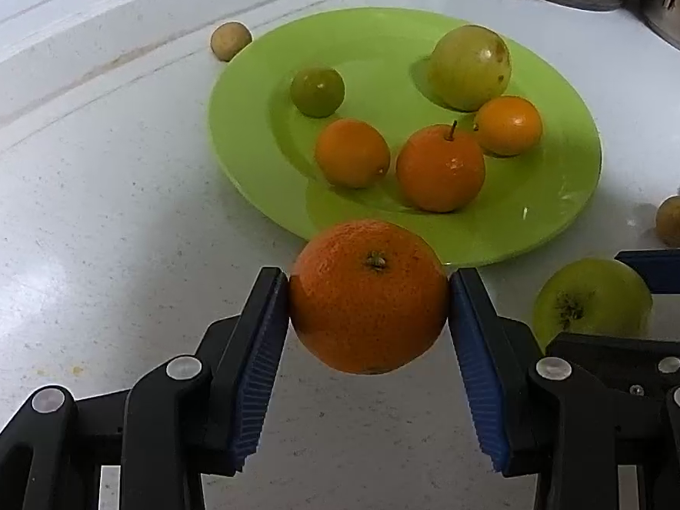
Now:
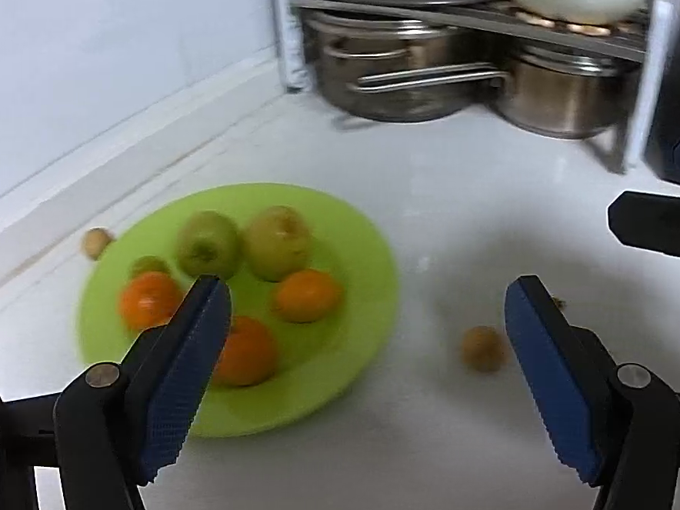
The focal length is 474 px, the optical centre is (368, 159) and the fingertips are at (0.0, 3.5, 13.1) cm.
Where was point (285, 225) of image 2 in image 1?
[493, 44]
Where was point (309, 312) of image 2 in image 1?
[511, 143]
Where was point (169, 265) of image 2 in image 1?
[338, 73]
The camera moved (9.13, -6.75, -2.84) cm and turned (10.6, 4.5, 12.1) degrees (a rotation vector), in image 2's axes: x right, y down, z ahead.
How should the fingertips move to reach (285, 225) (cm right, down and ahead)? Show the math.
Match in image 1: (493, 44)
Lens distortion: small
Without the rotation = (493, 44) rotated by (-10.6, -4.5, -12.1) degrees = (434, 116)
Shift in x = 434 - 285 = 149 px
Pixels from centre = 434 - 368 = 66 px
Depth = (focal length · move right - pixels from centre · move ahead) / shift = (474 · 9.13 - 66 · (-2.84)) / 149 = (4327.62 - (-187.44)) / 149 = 4515.06 / 149 = 30.3 cm
Right of the camera = (x - centre x) · depth / focal length = (285 - 368) · 30.3 / 474 = -5.3 cm
Down from the camera = (y - centre y) · depth / focal length = (225 - 159) · 30.3 / 474 = 4.2 cm
Offset = (right, down, depth) - fingertips = (-5.3, 4.2, 30.3) - (0.0, 3.5, 13.1) = (-5.3, 0.7, 17.2) cm
Between the fingers? no
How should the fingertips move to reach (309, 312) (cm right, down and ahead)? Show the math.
Match in image 1: (511, 143)
Lens distortion: small
Without the rotation = (511, 143) rotated by (-10.6, -4.5, -12.1) degrees = (475, 205)
Shift in x = 475 - 309 = 166 px
Pixels from centre = 475 - 368 = 107 px
Depth = (focal length · move right - pixels from centre · move ahead) / shift = (474 · 9.13 - 107 · (-2.84)) / 166 = (4327.62 - (-303.88)) / 166 = 4631.5 / 166 = 27.9 cm
Right of the camera ≈ -3.6 cm
Down from the camera ≈ 9.4 cm
Offset = (right, down, depth) - fingertips = (-3.6, 9.4, 27.9) - (0.0, 3.5, 13.1) = (-3.6, 5.9, 14.8) cm
Between the fingers? no
